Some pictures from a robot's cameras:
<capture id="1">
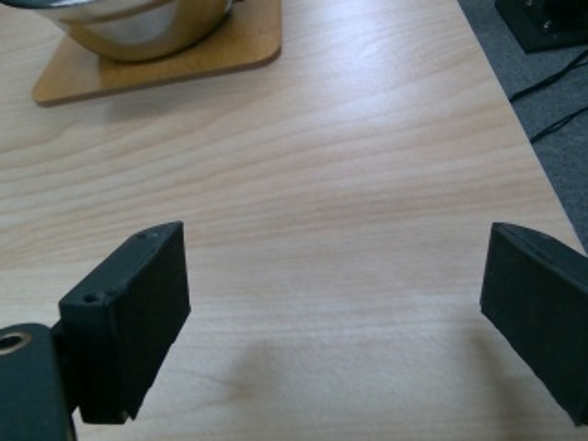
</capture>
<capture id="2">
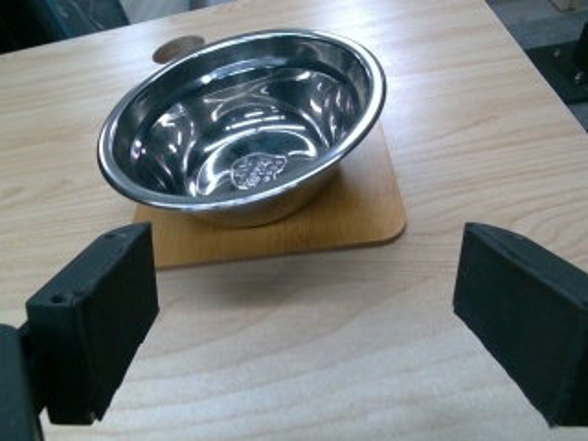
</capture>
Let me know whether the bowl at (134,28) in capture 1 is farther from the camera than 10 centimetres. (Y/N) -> Y
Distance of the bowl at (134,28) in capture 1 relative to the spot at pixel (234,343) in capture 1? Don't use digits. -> fifteen centimetres
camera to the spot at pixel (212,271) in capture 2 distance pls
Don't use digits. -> nineteen centimetres
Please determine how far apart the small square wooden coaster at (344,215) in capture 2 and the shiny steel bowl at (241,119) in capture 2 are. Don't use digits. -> nine centimetres
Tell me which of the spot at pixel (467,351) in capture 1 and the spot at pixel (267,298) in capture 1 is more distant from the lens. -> the spot at pixel (267,298) in capture 1
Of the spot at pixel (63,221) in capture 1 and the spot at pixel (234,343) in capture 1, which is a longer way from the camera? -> the spot at pixel (63,221) in capture 1
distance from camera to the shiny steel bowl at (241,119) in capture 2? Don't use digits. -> twenty-four centimetres
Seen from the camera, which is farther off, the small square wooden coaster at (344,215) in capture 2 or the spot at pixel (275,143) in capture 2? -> the spot at pixel (275,143) in capture 2
